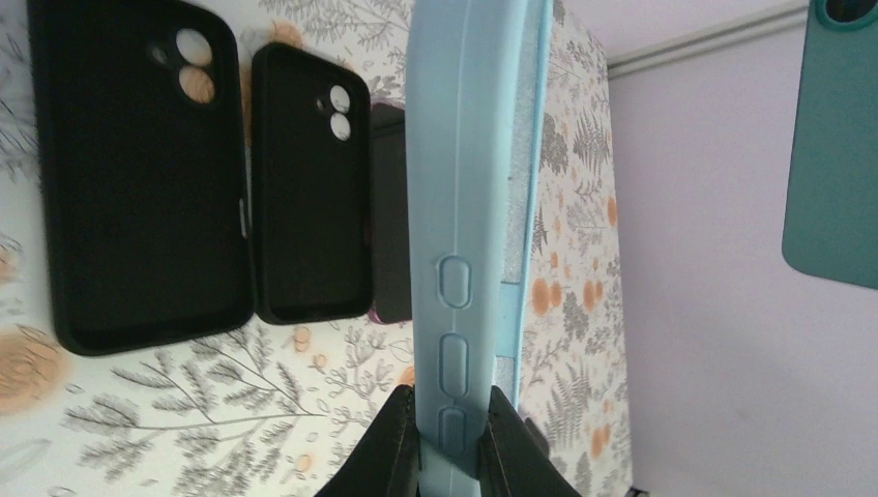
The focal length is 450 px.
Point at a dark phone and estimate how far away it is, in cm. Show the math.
Position in the image: (391, 308)
Endpoints: (391, 106), (391, 322)
Apparent size = 322 - 106 = 216 px
Physical size ~ 14.5 cm
Distance from the camera = focal length * physical size / apparent size = 450 * 14.5 / 216 = 30.2 cm
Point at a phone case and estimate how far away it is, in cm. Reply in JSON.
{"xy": [141, 149], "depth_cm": 18.8}
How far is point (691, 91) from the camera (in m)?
0.71
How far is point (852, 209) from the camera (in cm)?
18.4
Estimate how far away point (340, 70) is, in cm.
27.1
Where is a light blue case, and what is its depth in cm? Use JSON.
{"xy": [465, 67], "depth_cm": 4.8}
